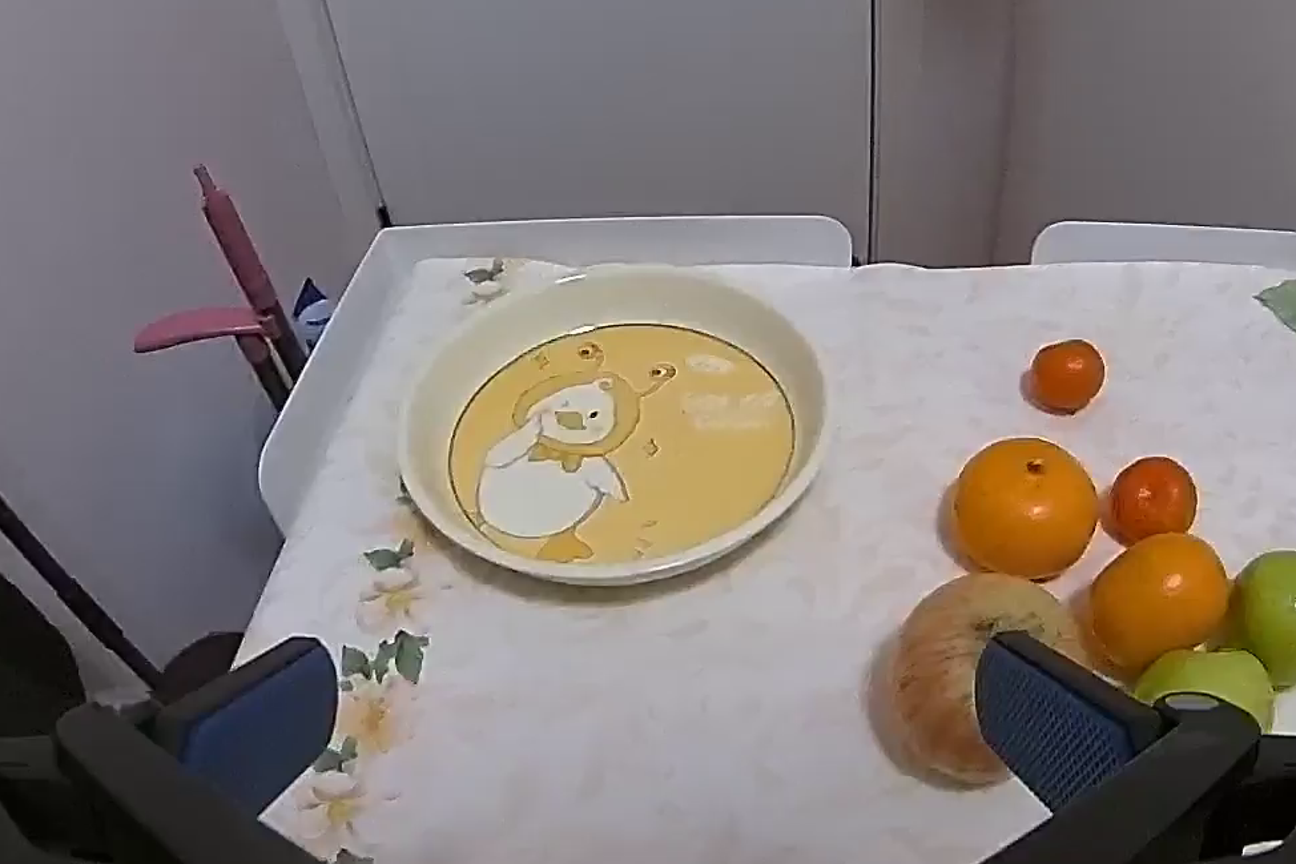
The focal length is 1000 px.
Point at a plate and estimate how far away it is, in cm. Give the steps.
Location: (611, 426)
Edges: (402, 426), (826, 426)
Size in the image = 826 - 402 = 424 px
True size: about 19.5 cm
Distance = focal length * true size / size in the image = 1000 * 19.5 / 424 = 46.0 cm
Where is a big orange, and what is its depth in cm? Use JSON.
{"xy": [1158, 601], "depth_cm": 32.6}
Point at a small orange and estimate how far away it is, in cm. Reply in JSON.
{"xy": [1025, 498], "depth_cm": 37.1}
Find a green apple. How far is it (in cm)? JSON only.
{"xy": [1291, 606], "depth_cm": 31.6}
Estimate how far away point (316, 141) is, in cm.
139.9
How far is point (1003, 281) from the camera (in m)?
0.528
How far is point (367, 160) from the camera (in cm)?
145.1
